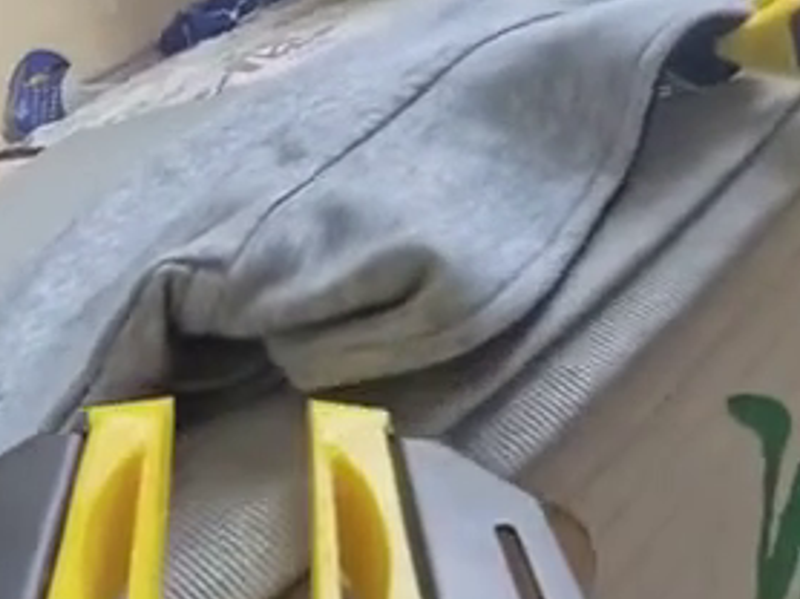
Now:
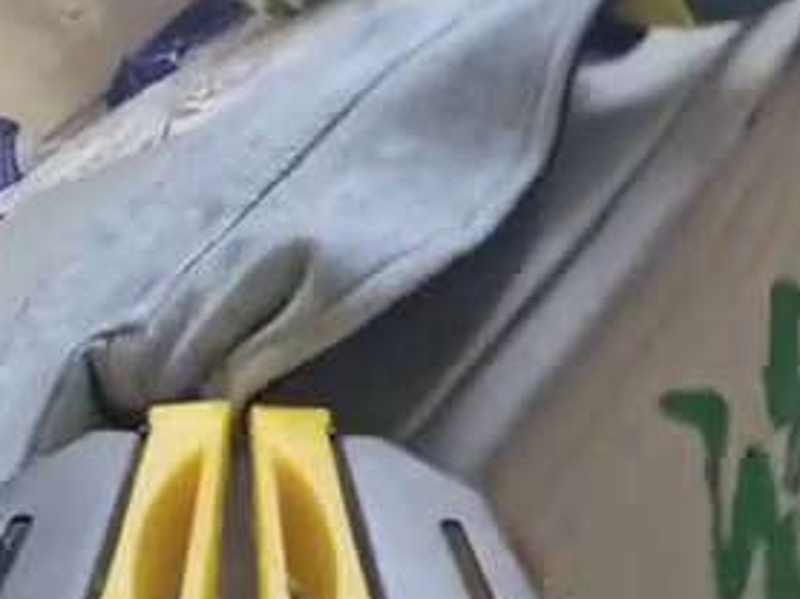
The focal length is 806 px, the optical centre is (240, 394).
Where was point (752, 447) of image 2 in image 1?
out of view
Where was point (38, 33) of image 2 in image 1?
out of view
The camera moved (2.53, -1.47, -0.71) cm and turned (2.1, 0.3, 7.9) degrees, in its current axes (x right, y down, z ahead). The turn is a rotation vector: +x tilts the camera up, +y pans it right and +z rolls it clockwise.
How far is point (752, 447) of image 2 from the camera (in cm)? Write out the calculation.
Match in image 1: out of view, so can't triangulate
Depth ≈ 29.7 cm
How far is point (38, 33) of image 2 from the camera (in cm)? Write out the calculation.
Match in image 1: out of view, so can't triangulate
Depth ≈ 297.4 cm
